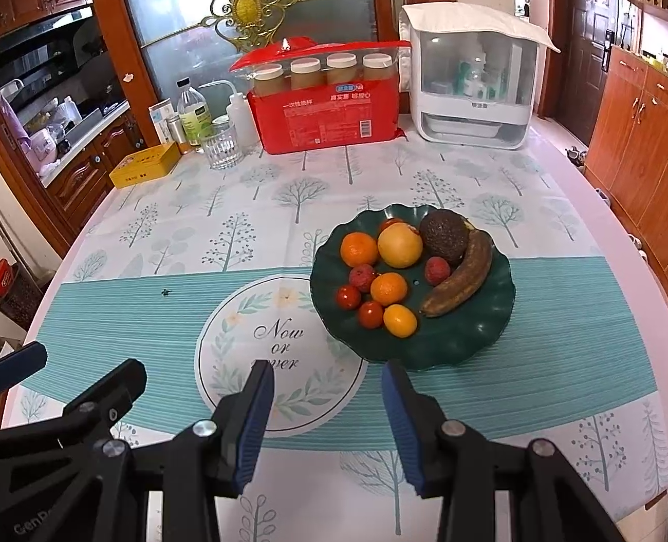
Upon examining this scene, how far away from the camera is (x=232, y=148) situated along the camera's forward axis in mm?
596

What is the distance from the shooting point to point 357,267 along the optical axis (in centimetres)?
36.0

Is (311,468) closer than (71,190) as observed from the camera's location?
Yes

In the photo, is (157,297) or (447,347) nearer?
(447,347)

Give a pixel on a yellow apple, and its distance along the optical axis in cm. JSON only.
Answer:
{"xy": [400, 244], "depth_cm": 35.4}

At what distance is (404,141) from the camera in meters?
0.609

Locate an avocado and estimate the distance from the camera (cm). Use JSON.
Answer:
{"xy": [444, 235], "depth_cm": 34.9}

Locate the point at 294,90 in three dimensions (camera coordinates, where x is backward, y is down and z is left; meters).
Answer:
(-0.502, -0.332, 0.070)

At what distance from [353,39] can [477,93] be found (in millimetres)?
336

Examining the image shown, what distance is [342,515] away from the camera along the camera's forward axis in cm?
21.7

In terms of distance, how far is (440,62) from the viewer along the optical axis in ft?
1.542

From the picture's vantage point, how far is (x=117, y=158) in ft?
4.832

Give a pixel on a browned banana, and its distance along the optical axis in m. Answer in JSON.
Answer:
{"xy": [460, 277], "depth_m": 0.328}

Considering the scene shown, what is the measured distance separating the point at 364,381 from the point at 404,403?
0.740 ft

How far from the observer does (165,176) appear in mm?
651

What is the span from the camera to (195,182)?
0.602m

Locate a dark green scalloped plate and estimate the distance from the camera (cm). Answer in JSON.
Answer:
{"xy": [455, 344], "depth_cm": 29.3}

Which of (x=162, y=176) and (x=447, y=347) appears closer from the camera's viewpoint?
(x=447, y=347)

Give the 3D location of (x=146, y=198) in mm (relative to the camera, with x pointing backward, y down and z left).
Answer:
(-597, -166, 415)

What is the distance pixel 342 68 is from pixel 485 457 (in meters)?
0.593

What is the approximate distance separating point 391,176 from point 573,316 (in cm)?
36.9
